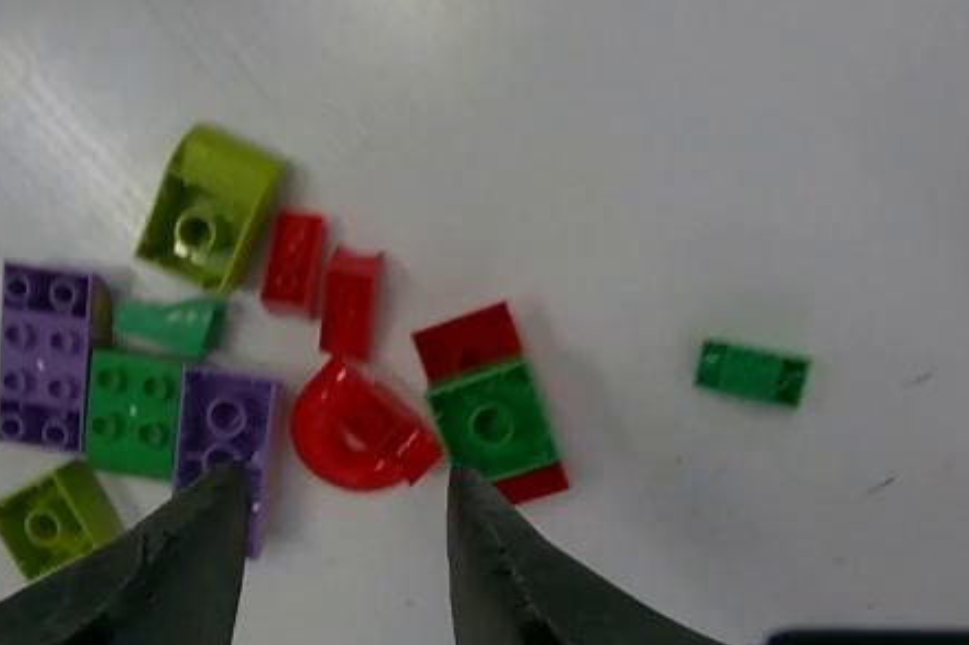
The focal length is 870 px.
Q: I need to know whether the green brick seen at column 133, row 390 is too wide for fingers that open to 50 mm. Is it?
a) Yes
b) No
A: b
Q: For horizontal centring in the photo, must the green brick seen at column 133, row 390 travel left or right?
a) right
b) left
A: a
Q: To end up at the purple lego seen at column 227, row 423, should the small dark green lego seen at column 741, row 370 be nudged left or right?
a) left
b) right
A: a
